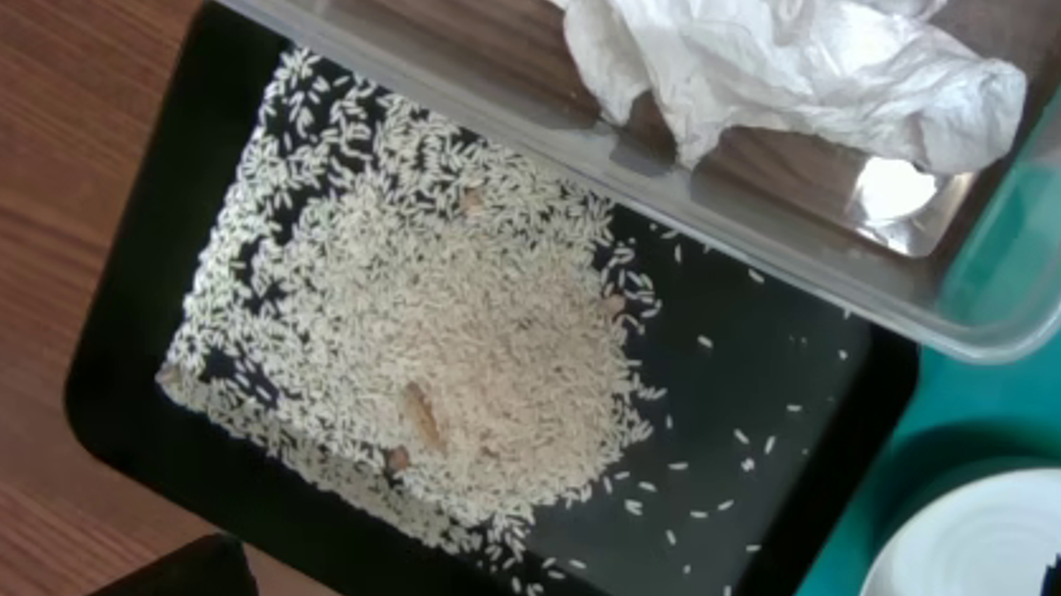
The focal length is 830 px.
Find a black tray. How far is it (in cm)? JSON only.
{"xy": [803, 442], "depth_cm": 31.1}
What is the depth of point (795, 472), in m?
0.31
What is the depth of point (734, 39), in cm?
24.2
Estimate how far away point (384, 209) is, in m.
0.32
